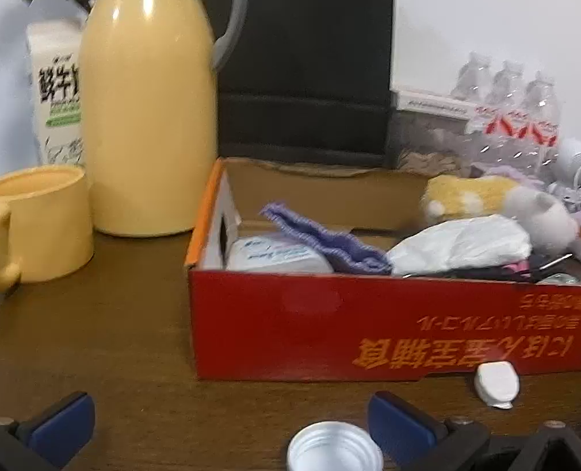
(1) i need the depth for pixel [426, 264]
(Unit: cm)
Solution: 27.2 cm
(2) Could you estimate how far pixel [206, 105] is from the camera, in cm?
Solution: 39.7 cm
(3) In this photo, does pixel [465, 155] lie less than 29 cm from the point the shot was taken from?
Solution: no
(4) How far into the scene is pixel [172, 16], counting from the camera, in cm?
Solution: 34.4 cm
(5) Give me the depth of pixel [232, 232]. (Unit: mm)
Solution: 374 mm
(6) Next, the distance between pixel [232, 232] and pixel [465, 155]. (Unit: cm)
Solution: 33.8 cm
